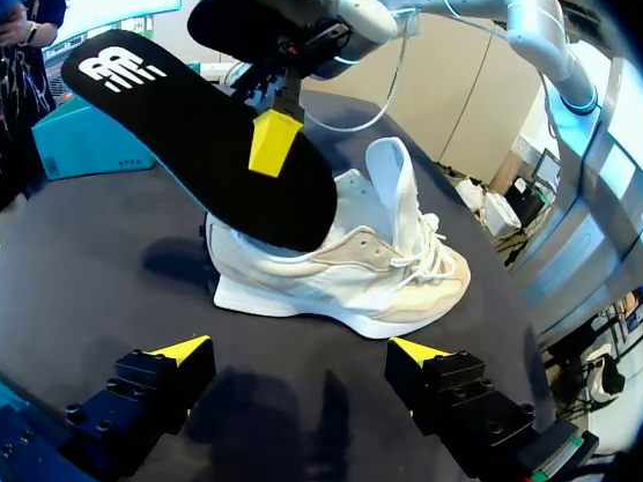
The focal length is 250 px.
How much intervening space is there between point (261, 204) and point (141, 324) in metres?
0.176

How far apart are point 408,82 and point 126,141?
7.251 ft

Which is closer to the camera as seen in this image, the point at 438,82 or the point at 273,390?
the point at 273,390

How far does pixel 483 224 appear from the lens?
79.08 inches

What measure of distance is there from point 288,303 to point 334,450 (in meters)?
0.142

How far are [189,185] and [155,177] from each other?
30.0cm

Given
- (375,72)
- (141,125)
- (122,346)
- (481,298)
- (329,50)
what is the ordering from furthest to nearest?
(375,72)
(481,298)
(122,346)
(329,50)
(141,125)

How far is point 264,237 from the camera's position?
148 mm

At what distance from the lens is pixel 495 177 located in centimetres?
245.1

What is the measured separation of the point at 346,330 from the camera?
0.765 feet

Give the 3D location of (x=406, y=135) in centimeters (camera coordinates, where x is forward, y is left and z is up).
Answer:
(69.8, -27.6, 33.5)

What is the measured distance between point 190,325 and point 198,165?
0.511 ft

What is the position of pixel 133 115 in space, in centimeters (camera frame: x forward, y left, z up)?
(8.7, 9.7, 6.8)

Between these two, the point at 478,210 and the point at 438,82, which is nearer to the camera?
the point at 438,82

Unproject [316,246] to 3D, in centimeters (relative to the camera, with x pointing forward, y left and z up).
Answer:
(17.4, 0.4, -0.4)

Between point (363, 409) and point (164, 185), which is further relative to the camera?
point (164, 185)

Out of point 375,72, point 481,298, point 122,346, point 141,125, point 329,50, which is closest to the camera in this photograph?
point 141,125

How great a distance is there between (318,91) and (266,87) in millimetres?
869

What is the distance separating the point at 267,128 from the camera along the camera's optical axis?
0.432 ft

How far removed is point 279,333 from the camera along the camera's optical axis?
0.216 meters

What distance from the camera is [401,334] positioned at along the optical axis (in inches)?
9.17

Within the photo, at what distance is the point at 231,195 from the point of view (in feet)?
0.434

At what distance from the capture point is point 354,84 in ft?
5.871
